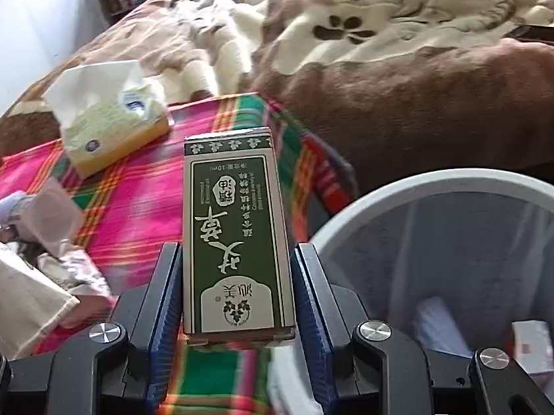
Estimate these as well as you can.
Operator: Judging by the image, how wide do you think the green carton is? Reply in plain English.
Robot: Around 2.9 centimeters, I'd say.
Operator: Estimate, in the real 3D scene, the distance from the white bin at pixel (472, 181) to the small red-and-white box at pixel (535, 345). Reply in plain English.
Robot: Around 14.4 centimeters, point to point.
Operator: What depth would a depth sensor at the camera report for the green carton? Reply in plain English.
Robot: Roughly 11.0 centimeters.
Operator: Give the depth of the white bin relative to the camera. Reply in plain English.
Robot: Close to 26.9 centimeters.
